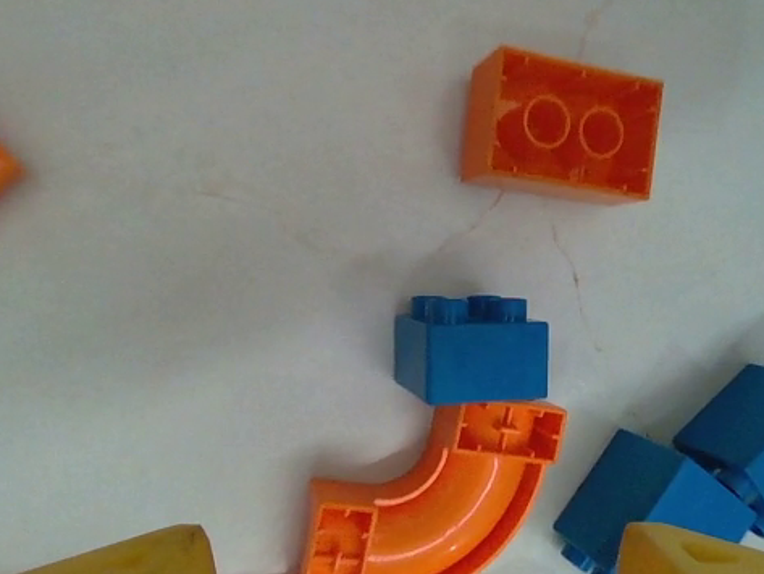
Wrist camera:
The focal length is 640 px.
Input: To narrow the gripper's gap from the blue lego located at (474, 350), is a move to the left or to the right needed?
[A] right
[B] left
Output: [A] right
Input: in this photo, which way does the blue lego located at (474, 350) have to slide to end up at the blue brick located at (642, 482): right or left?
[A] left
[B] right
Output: [B] right
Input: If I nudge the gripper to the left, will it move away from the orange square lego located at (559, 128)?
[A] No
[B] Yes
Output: [B] Yes
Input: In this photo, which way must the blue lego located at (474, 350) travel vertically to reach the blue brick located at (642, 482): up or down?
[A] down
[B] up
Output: [A] down
